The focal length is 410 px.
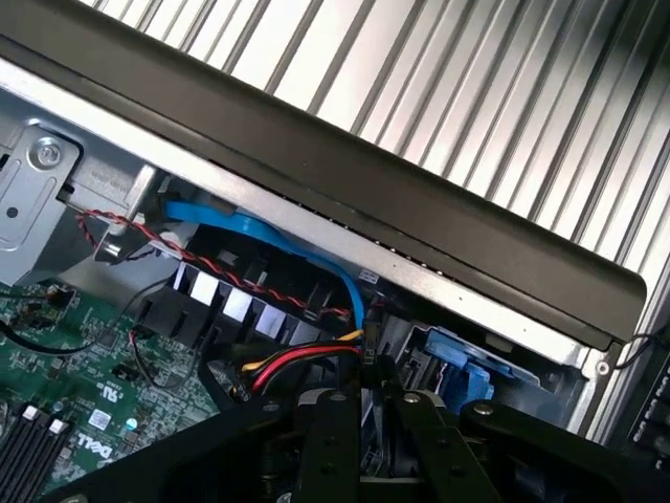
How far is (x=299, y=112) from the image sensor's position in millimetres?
167

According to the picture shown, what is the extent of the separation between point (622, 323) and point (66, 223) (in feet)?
0.919

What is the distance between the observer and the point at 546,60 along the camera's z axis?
1.180ft

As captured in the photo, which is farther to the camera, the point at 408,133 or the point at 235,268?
the point at 408,133

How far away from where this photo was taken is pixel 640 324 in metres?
0.338

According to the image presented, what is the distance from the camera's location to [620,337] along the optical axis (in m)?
0.159

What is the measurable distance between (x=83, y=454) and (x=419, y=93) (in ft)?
1.269

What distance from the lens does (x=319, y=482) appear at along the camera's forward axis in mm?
71

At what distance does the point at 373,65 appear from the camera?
355 millimetres

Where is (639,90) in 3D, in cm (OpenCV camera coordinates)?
(26.9, -14.6, 36.0)

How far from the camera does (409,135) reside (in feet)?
1.146

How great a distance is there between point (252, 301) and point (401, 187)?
112mm

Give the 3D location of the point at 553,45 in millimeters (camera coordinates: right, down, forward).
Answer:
(194, -186, 361)

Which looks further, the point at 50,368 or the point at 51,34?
the point at 50,368

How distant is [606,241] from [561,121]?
0.110 metres

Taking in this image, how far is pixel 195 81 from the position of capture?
163 mm

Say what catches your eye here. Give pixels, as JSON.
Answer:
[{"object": "blue carrier", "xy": [461, 372]}]
